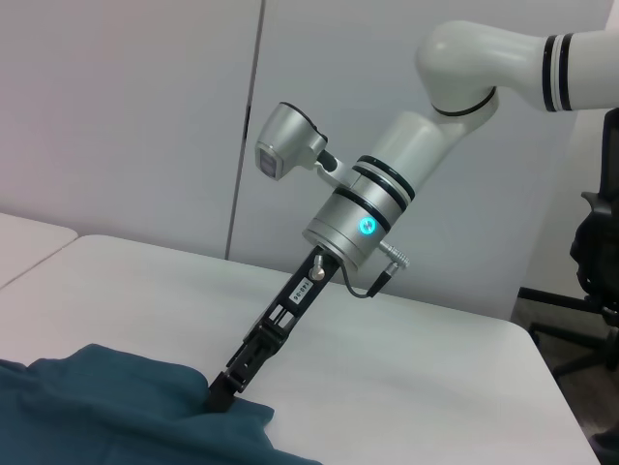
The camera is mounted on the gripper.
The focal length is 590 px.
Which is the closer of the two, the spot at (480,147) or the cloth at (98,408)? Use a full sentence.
Of the spot at (480,147) and the cloth at (98,408), nearest the camera position is the cloth at (98,408).
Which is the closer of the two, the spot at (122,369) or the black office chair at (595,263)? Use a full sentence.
Of the spot at (122,369) and the black office chair at (595,263), nearest the camera position is the spot at (122,369).
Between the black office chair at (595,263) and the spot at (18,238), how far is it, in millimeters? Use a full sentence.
The actual distance between the spot at (18,238) and the black office chair at (595,263) is close to 1709 mm.
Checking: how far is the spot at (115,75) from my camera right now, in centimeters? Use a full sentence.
Relative to the camera, the spot at (115,75) sits at a depth of 71.5 cm.
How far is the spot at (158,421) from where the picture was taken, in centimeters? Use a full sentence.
Looking through the camera, the spot at (158,421) is about 41.0 cm away.
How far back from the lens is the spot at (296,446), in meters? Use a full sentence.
Measured from the camera, the spot at (296,446) is 0.452 m away.
